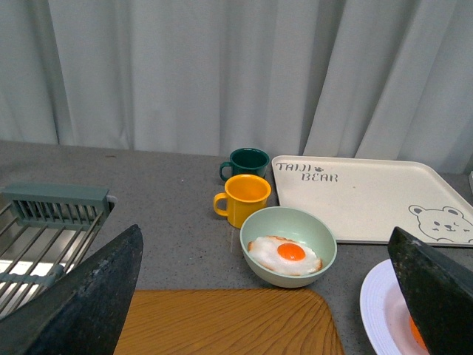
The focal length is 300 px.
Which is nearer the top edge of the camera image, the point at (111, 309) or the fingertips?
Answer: The fingertips
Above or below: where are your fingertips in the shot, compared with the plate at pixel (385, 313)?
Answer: Above
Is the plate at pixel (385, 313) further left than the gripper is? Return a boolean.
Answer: False
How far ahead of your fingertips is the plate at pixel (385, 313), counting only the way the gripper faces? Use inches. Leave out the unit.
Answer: 5.9
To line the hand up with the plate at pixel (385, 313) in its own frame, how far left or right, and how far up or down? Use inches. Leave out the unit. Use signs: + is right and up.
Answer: [6.8, -9.9]
